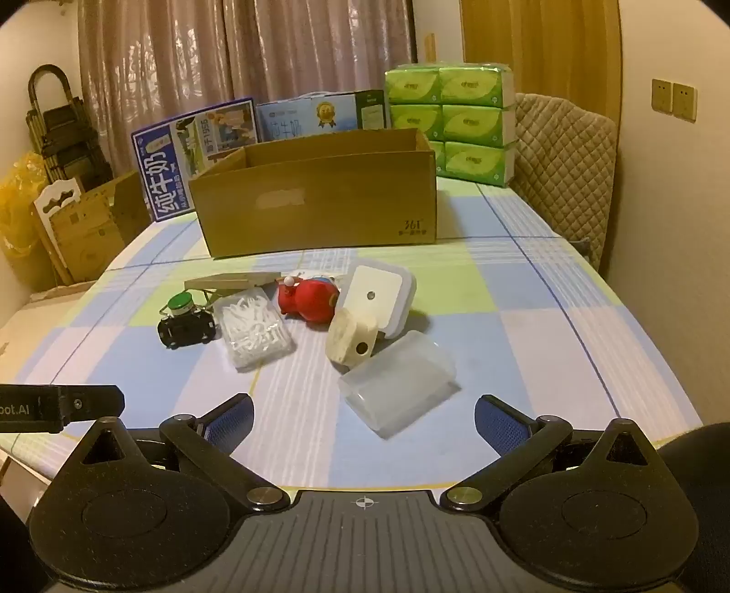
**What's the distance from my viewpoint to the surface at (596, 413)? Give it in inches.**
around 8.3 in

**Between the surface at (95, 311) and the surface at (596, 413), how far is it? Give it in inches.**
around 24.3 in

**depth of the surface at (642, 240)
Give it in inches.**
around 27.5 in

**how far is the surface at (517, 122) from the surface at (390, 298) in real life
Give it in inches.**
around 27.5 in

**The surface at (252, 346) and the surface at (577, 370): distance? Give it in inches.**
around 11.1 in

**Which is further into the scene, the surface at (95, 311) or the surface at (577, 370)?**
the surface at (95, 311)

**Tell me how far into the scene the surface at (252, 346) sits, measured from the camera. Give it in inches.**
around 11.2 in

